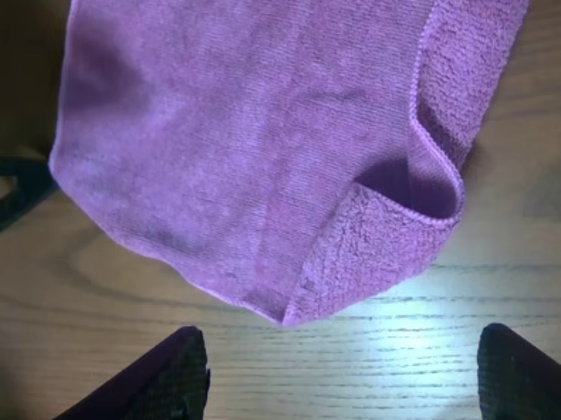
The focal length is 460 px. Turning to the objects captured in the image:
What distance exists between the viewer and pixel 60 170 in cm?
32.9

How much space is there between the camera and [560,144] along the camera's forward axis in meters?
0.207

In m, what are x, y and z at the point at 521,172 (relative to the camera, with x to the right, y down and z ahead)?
(0.121, -0.019, 0.217)

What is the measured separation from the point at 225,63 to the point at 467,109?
0.138 meters

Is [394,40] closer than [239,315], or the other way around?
[394,40]

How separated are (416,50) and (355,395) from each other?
0.692 ft

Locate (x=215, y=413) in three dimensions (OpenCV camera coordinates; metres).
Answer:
(-0.046, 0.147, 0.346)

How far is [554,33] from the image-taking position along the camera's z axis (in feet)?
0.640

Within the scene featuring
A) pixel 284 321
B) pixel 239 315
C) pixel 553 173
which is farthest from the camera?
pixel 239 315

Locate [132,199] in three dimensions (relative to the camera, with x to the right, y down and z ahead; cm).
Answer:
(-9.7, -0.8, 32.2)

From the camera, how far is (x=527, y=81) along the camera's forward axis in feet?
0.674

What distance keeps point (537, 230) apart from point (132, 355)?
29.6cm

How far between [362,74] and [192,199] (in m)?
0.135

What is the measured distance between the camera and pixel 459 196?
0.207 meters

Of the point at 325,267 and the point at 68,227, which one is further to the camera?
the point at 68,227

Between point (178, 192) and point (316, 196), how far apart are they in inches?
3.69

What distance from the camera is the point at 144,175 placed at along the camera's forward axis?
0.313 m

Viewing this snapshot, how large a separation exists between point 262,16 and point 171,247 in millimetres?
160

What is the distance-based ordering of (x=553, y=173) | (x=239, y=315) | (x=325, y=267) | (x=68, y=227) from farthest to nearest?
(x=68, y=227) > (x=239, y=315) > (x=325, y=267) > (x=553, y=173)

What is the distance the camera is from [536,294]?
230mm

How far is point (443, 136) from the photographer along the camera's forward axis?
219 millimetres

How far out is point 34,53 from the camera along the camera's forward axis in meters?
0.323

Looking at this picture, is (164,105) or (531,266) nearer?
(531,266)
